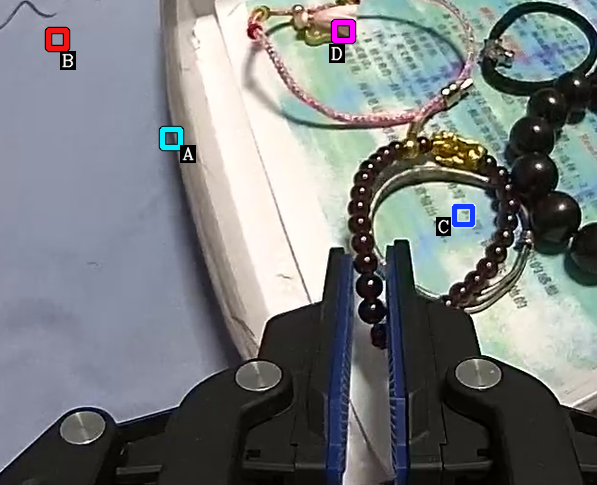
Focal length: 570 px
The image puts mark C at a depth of 6 inches.
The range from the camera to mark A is 7 inches.
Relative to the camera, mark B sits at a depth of 8 inches.
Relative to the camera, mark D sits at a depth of 8 inches.
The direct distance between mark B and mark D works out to 4 inches.
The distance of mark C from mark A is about 4 inches.
